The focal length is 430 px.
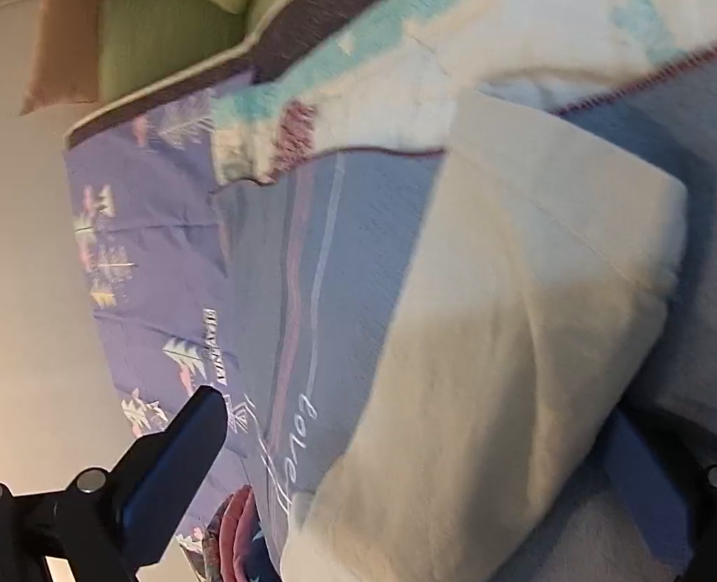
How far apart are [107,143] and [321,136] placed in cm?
88.8

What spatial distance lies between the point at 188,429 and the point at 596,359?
0.311 feet

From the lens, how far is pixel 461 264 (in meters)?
0.129

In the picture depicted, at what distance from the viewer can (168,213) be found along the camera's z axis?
0.834 meters

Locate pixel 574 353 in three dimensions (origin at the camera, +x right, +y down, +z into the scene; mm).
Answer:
(48, 15, 88)

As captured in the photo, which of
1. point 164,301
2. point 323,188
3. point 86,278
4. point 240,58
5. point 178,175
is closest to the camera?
point 323,188

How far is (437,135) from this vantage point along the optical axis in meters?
0.161

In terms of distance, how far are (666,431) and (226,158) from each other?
20.38 inches

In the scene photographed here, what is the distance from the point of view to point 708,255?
0.064 metres

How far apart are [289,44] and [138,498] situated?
0.443m

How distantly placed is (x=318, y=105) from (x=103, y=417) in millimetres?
1426

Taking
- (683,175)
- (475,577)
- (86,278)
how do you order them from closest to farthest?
(683,175)
(475,577)
(86,278)

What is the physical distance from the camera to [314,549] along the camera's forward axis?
233 mm

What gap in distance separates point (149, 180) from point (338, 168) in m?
0.764

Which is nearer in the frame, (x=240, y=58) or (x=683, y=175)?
(x=683, y=175)

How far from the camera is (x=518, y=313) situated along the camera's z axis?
10.6 centimetres

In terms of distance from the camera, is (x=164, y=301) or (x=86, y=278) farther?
(x=86, y=278)

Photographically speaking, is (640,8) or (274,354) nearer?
(640,8)

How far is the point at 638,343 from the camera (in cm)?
7.6

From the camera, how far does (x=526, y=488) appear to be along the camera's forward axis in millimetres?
101

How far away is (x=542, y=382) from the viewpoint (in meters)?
0.096

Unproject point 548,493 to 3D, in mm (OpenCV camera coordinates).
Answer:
(47, 53, 95)

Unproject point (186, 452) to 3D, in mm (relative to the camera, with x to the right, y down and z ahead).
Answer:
(-42, 38, 92)
